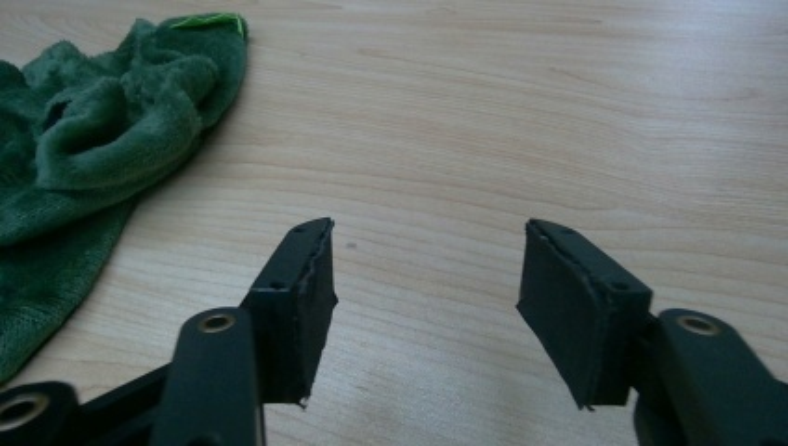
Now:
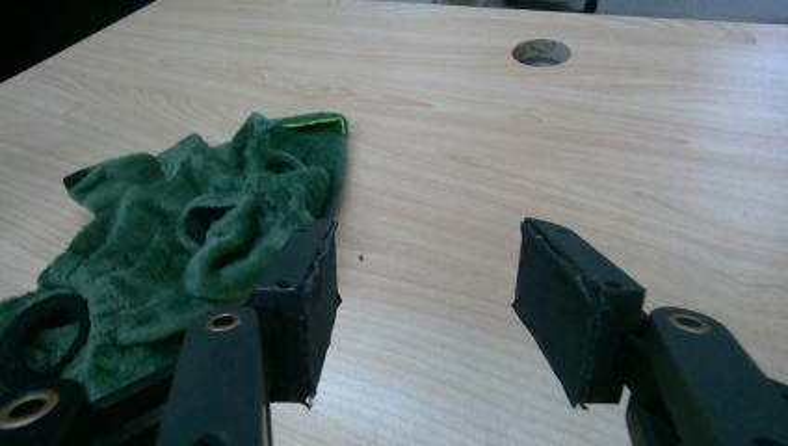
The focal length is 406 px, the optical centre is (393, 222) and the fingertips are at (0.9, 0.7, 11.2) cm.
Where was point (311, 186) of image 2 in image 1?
[192, 73]
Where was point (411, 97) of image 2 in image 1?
[319, 2]
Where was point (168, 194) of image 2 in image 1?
[27, 99]
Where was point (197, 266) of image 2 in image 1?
[43, 152]
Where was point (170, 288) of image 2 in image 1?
[23, 191]
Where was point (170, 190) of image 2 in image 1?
[30, 96]
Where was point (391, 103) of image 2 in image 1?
[298, 8]
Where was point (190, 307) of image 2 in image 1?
[42, 202]
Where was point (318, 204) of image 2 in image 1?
[201, 89]
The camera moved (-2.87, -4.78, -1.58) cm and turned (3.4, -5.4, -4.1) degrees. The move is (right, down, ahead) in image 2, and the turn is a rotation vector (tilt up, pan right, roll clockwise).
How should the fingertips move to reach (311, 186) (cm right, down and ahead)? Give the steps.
In image 1: (192, 73)
Lens distortion: small
Corrected for the turn = (192, 73) rotated by (-3.4, 5.4, 4.1) degrees = (251, 93)
Disparity in y = 93 - 186 = -93 px
Pixels from centre = 93 - 222 = -129 px
Depth = (focal length * move down - pixels from centre * move ahead) / disparity = (406 * (-4.78) - (-129) * (-1.58)) / (-93) = (-1940.68 - 203.82) / (-93) = -2144.5 / (-93) = 23.1 cm
Right of the camera = (x - centre x) * depth / focal length = (311 - 393) * 23.1 / 406 = -4.7 cm
Down from the camera = (y - centre y) * depth / focal length = (186 - 222) * 23.1 / 406 = -2.0 cm
From the fingertips = (right, down, depth) - fingertips = (-4.7, -2.0, 23.1) - (0.9, 0.7, 11.2) = (-5.6, -2.7, 11.9) cm
If I closed now, would that point be between the fingertips? no
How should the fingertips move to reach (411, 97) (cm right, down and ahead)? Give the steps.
In image 1: (319, 2)
Lens distortion: small
Corrected for the turn = (319, 2) rotated by (-3.4, 5.4, 4.1) degrees = (374, 31)
Disparity in y = 31 - 97 = -66 px
Pixels from centre = 31 - 222 = -191 px
Depth = (focal length * move down - pixels from centre * move ahead) / disparity = (406 * (-4.78) - (-191) * (-1.58)) / (-66) = (-1940.68 - 301.78) / (-66) = -2242.46 / (-66) = 34.0 cm
Right of the camera = (x - centre x) * depth / focal length = (411 - 393) * 34.0 / 406 = 1.5 cm
Down from the camera = (y - centre y) * depth / focal length = (97 - 222) * 34.0 / 406 = -10.5 cm
From the fingertips = (right, down, depth) - fingertips = (1.5, -10.5, 34.0) - (0.9, 0.7, 11.2) = (0.6, -11.2, 22.8) cm
If I closed now, would that point be between the fingertips? no
